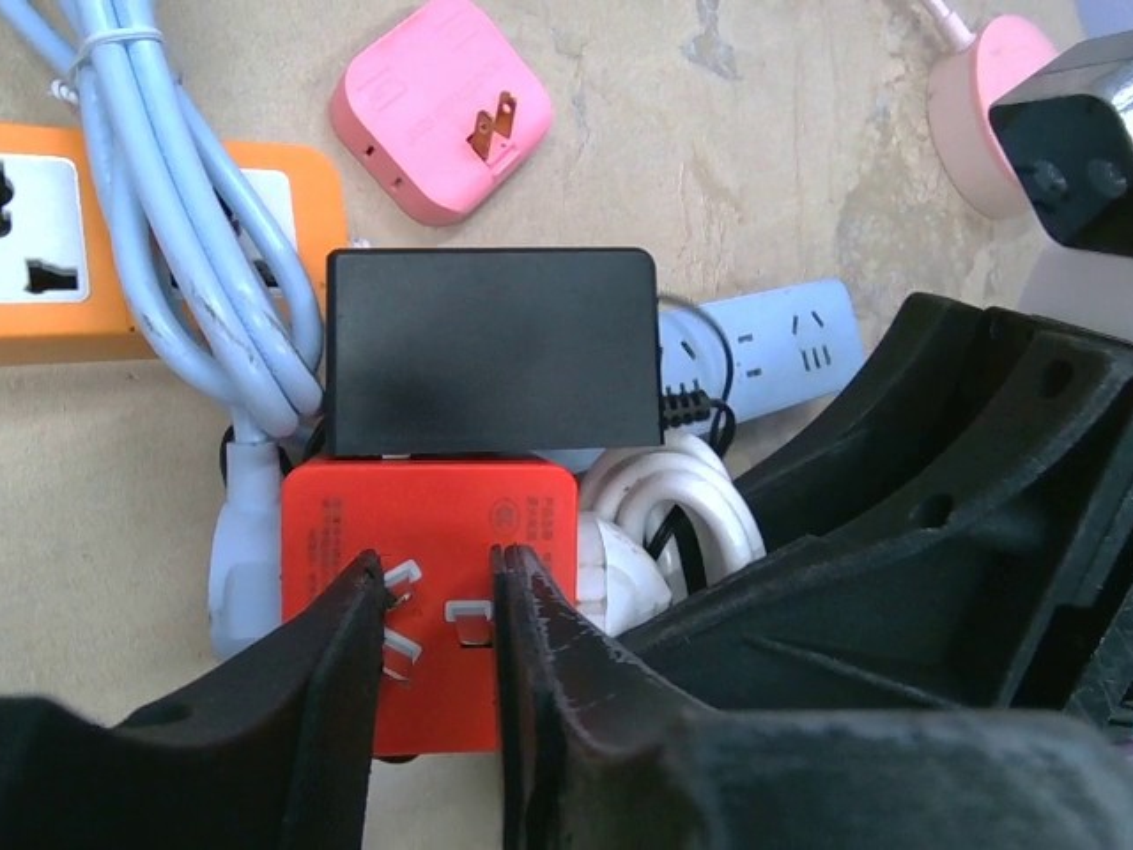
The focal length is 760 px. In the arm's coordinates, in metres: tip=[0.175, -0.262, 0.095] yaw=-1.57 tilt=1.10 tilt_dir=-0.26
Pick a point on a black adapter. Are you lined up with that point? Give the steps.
Black adapter: at (493, 340)
Going straight down, the gripper lands at: (443, 557)
Offset right in the picture ≈ 0.008 m
Offset up in the picture ≈ 0.045 m
Picture right, in the arm's axes = (cos(yaw), sin(yaw)) = (cos(-1.57), sin(-1.57)) = (0.001, -1.000)
Picture up, in the arm's axes = (-sin(yaw), cos(yaw)) = (1.000, 0.001)
Move = offset right × picture right + offset up × picture up = 0.008 × (0.001, -1.000) + 0.045 × (1.000, 0.001) = (0.045, -0.008) m
Target = tip + move = (0.175, -0.262) + (0.045, -0.008) = (0.220, -0.270) m
Length of the move = √(0.045² + (-0.008)²) = 0.046 m
Lined up (within 0.02 m)? 0.046 ≥ 0.02, so no
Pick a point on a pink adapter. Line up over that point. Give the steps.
Pink adapter: at (439, 107)
Going straight down, the gripper lands at: (443, 557)
Offset right in the picture ≈ 0.020 m
Offset up in the picture ≈ 0.140 m
Picture right, in the arm's axes = (cos(yaw), sin(yaw)) = (cos(-1.57), sin(-1.57)) = (0.001, -1.000)
Picture up, in the arm's axes = (-sin(yaw), cos(yaw)) = (1.000, 0.001)
Move = offset right × picture right + offset up × picture up = 0.020 × (0.001, -1.000) + 0.140 × (1.000, 0.001) = (0.140, -0.020) m
Target = tip + move = (0.175, -0.262) + (0.140, -0.020) = (0.315, -0.282) m
Length of the move = √(0.140² + (-0.020)²) = 0.141 m
Lined up to begin with (within 0.02 m)? 0.141 ≥ 0.02, so no
